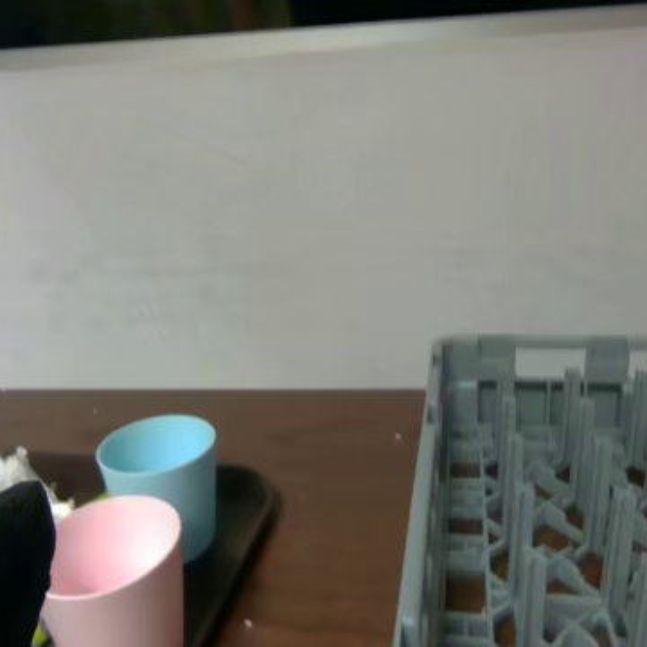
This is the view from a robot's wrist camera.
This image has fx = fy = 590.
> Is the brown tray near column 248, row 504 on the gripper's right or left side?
Easy: left.
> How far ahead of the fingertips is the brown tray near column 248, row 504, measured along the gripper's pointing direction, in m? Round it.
Approx. 0.29 meters.
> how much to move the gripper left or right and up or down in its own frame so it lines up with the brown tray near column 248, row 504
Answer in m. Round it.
Go 0.09 meters left and 0.25 meters down.
